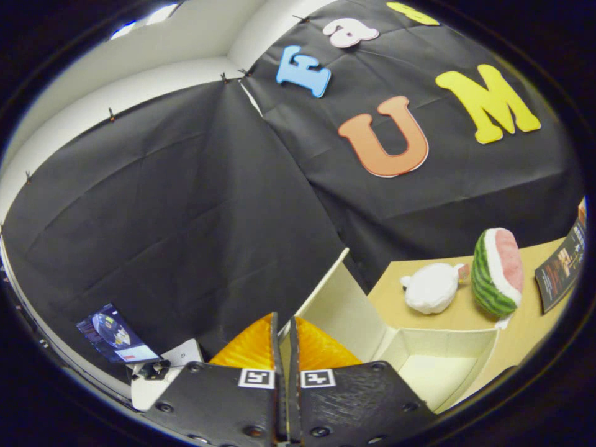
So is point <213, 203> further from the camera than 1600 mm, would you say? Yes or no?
no
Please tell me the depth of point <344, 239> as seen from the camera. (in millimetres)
around 986 mm
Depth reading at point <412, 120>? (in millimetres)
around 522 mm
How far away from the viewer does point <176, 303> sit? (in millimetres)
around 716 mm
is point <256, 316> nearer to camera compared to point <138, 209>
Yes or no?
no
